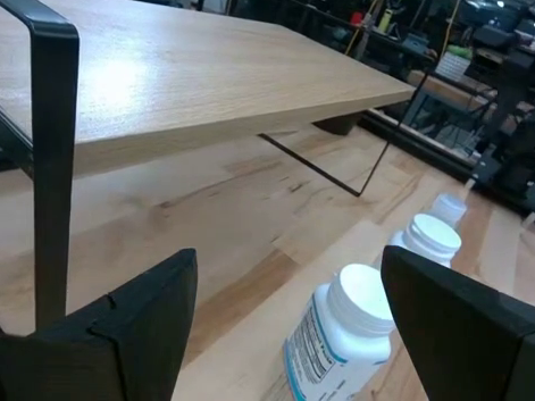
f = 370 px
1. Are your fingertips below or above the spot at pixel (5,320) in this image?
above
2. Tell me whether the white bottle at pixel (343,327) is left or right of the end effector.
right
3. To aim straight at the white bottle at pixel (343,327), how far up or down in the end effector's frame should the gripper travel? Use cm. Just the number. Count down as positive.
7.4
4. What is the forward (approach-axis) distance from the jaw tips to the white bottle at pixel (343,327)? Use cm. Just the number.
6.3
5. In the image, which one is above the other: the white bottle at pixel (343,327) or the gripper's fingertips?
the gripper's fingertips
